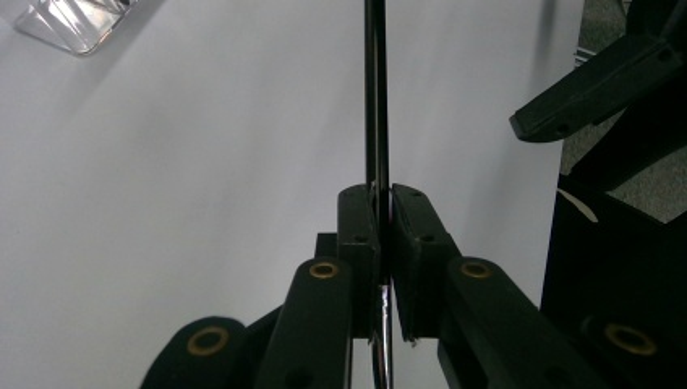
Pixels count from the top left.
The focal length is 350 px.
The depth of the thin black pen near (373, 98) is 94 mm.
The estimated depth of the surface at (498, 216) from the camera is 218 mm.
The surface at (459, 344) is at a depth of 66 mm.
